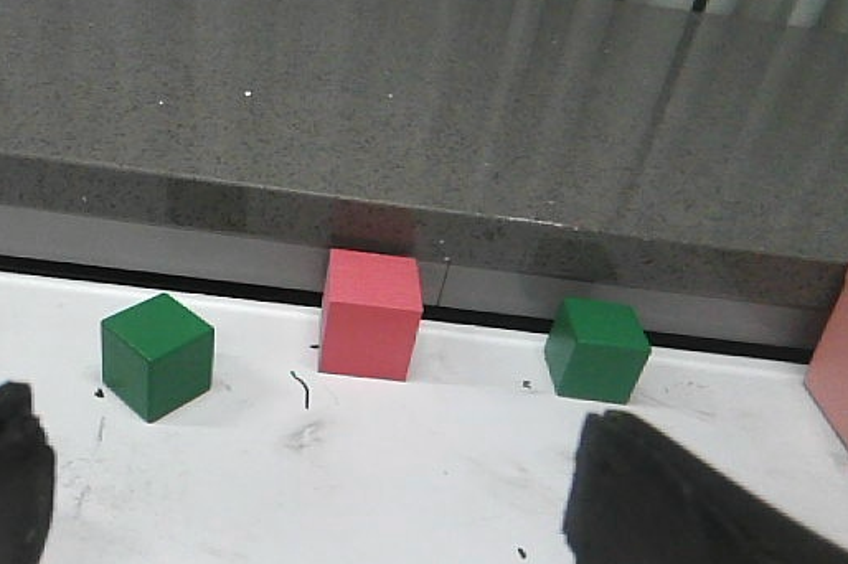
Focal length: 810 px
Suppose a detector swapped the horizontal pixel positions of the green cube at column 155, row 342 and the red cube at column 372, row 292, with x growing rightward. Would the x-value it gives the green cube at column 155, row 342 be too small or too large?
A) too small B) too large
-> B)
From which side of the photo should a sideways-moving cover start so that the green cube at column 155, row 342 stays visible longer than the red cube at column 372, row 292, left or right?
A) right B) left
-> A)
